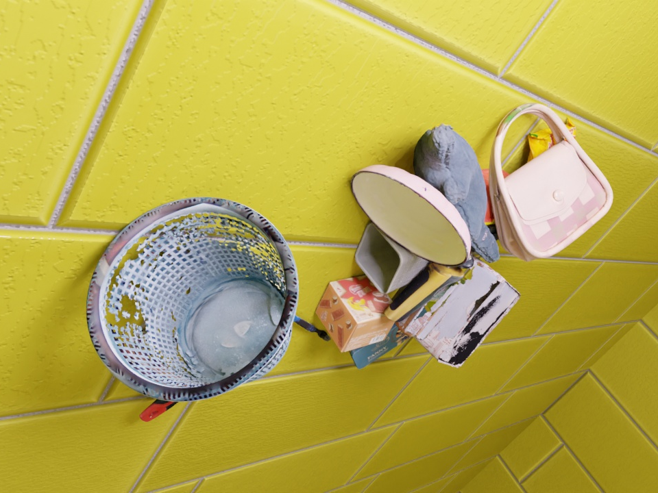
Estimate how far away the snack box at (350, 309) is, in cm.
106.2
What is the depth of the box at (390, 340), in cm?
121.7
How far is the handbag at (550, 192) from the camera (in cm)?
100.0
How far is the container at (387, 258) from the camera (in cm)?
101.1
